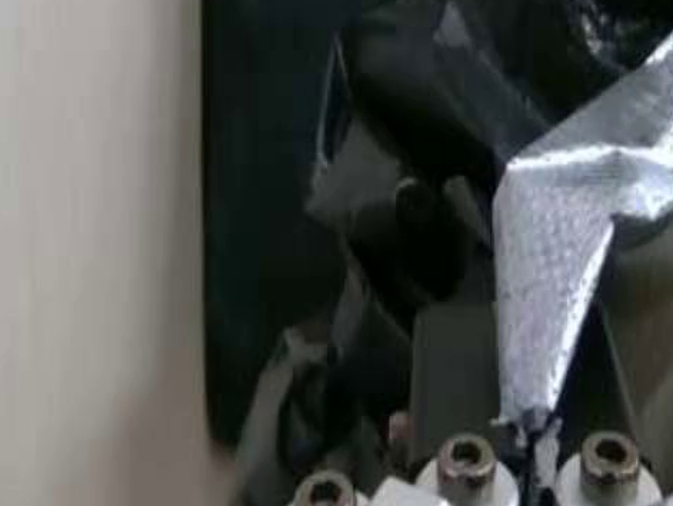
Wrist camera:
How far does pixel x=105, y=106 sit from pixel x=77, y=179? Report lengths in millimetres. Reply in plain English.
A string stretched from pixel x=77, y=179 to pixel x=105, y=106 would measure 34 millimetres.
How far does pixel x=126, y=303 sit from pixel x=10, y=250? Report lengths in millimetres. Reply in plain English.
A string stretched from pixel x=10, y=250 to pixel x=126, y=303 would measure 62 millimetres.
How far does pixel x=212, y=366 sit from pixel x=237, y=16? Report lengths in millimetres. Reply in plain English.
A string stretched from pixel x=237, y=16 to pixel x=212, y=366 would measure 143 millimetres.
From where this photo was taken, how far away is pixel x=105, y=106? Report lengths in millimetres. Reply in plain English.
The camera is separated from pixel x=105, y=106 by 383 millimetres.
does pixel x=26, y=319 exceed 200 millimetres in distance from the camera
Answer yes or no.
yes
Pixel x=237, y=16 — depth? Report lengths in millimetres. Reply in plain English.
The depth of pixel x=237, y=16 is 351 millimetres.
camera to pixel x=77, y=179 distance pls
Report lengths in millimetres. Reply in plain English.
Measured from the camera, pixel x=77, y=179 is 391 millimetres away.
